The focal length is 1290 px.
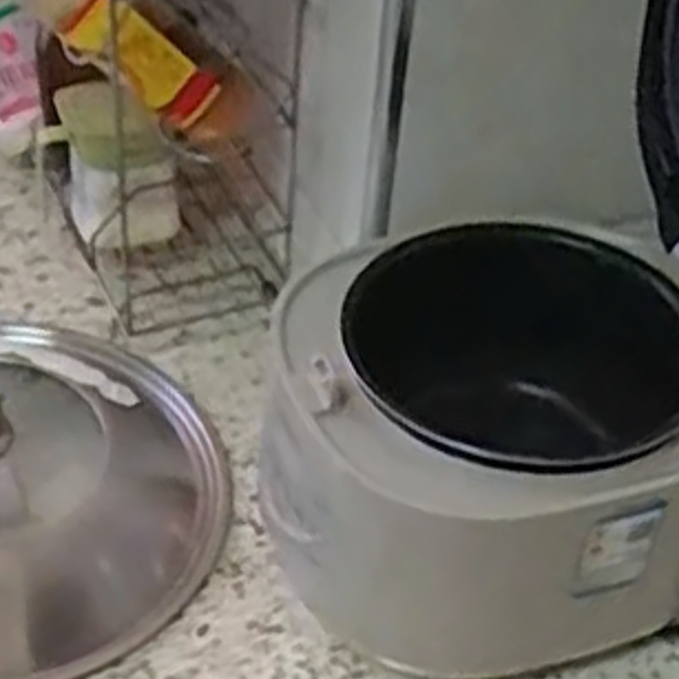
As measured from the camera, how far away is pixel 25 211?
1.076 m

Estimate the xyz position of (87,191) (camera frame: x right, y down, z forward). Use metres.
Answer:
(-0.192, -0.112, 0.980)

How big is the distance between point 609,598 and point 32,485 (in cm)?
36.9

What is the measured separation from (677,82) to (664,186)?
60 mm

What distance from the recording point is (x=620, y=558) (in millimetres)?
683

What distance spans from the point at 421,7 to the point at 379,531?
1.044 ft

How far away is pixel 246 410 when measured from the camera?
3.015ft

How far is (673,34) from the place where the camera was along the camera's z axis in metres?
0.768

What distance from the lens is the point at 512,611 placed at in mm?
703

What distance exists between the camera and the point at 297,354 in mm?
717

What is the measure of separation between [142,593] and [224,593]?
0.052 meters

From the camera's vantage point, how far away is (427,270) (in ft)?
2.611

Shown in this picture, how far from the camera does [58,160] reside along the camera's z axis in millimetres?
1016

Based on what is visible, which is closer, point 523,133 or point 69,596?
point 69,596

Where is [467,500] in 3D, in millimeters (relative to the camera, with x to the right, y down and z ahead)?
(65, 83, 657)

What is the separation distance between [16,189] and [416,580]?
1.937 feet

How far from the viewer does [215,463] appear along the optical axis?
87.6 centimetres

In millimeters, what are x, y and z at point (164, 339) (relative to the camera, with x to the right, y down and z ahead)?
(-131, 0, 961)

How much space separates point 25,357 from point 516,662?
0.401 m
